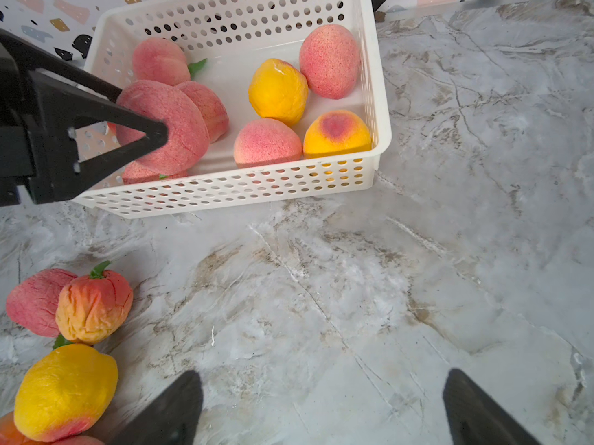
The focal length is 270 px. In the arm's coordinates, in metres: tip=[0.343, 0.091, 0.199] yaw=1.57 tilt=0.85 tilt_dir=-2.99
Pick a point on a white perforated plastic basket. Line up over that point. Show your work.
White perforated plastic basket: at (237, 25)
Where the gripper would land: (355, 358)
Gap right in the image ≈ -0.143 m
Gap up in the image ≈ 0.386 m
Image right, in the arm's axes = (cos(yaw), sin(yaw)) = (cos(1.57), sin(1.57)) = (0.001, 1.000)
Image up, in the arm's axes = (-sin(yaw), cos(yaw)) = (-1.000, 0.001)
Move = gap right × image right + gap up × image up = -0.143 × (0.001, 1.000) + 0.386 × (-1.000, 0.001) = (-0.386, -0.143) m
Target = tip + move = (0.343, 0.091) + (-0.386, -0.143) = (-0.043, -0.052) m
Length of the move = √((-0.386)² + (-0.143)²) = 0.412 m
Lined up before moving (within 0.02 m)? 0.412 ≥ 0.02, so no
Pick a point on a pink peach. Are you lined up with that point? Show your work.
Pink peach: at (156, 100)
Where the gripper would land: (355, 358)
Gap right in the image ≈ -0.149 m
Gap up in the image ≈ 0.184 m
Image right, in the arm's axes = (cos(yaw), sin(yaw)) = (cos(1.57), sin(1.57)) = (0.001, 1.000)
Image up, in the arm's axes = (-sin(yaw), cos(yaw)) = (-1.000, 0.001)
Move = gap right × image right + gap up × image up = -0.149 × (0.001, 1.000) + 0.184 × (-1.000, 0.001) = (-0.184, -0.149) m
Target = tip + move = (0.343, 0.091) + (-0.184, -0.149) = (0.159, -0.058) m
Length of the move = √((-0.184)² + (-0.149)²) = 0.237 m
Lined up (within 0.02 m)? 0.237 ≥ 0.02, so no
